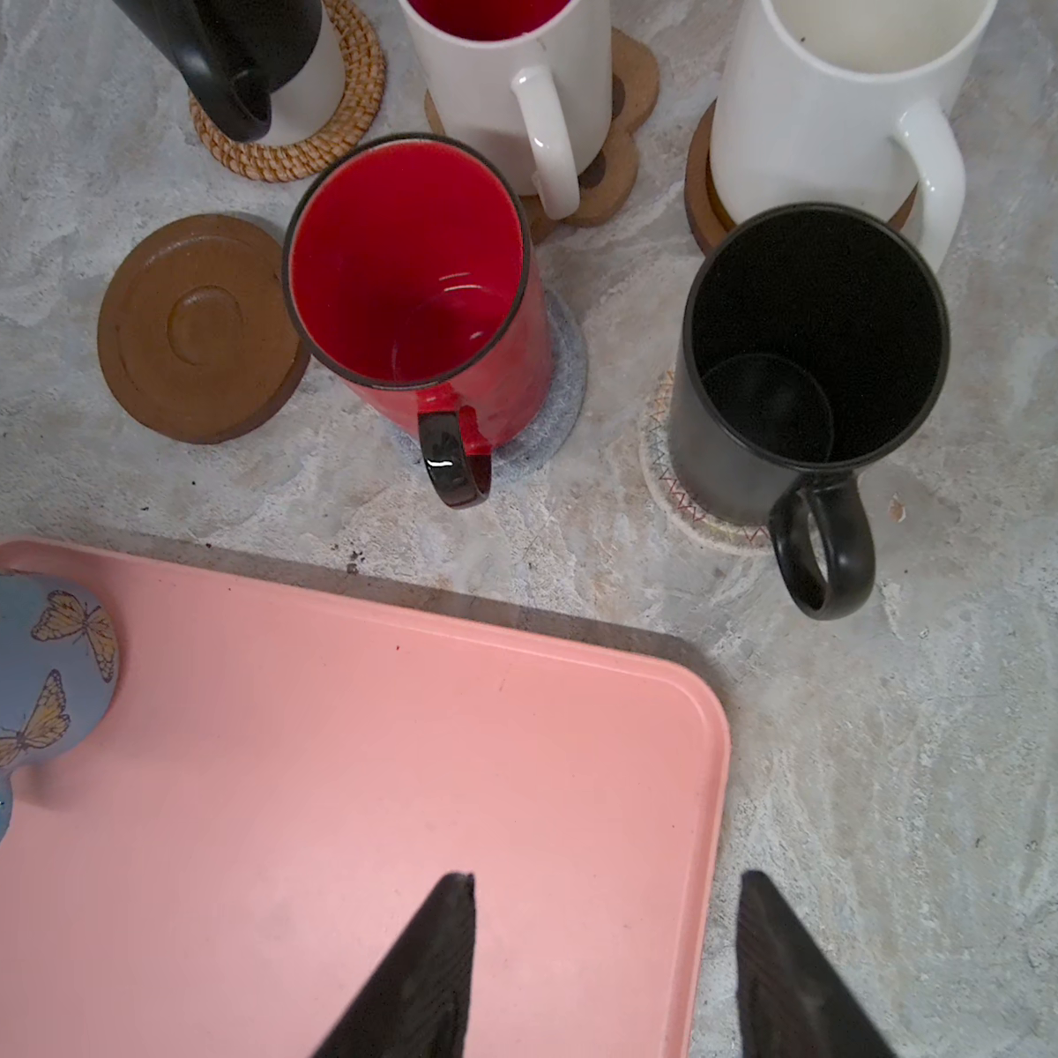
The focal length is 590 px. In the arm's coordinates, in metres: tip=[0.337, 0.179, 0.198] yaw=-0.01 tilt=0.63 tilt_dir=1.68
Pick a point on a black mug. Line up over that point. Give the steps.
Black mug: at (802, 366)
Going straight down, the gripper lands at: (621, 752)
Error right in the picture: about 0.085 m
Error up in the picture: about 0.163 m
Picture right, in the arm's axes = (cos(yaw), sin(yaw)) = (cos(-0.01), sin(-0.01)) = (1.000, -0.010)
Picture up, in the arm's axes = (-sin(yaw), cos(yaw)) = (0.010, 1.000)
Move = error right * picture right + error up * picture up = 0.085 * (1.000, -0.010) + 0.163 * (0.010, 1.000) = (0.087, 0.162) m
New position = tip + move = (0.337, 0.179) + (0.087, 0.162) = (0.424, 0.341) m
Distance to move = sqrt(0.087^2 + 0.162^2) = 0.184 m
Lined up before the move (within 0.02 m)? 0.184 >= 0.02, so no
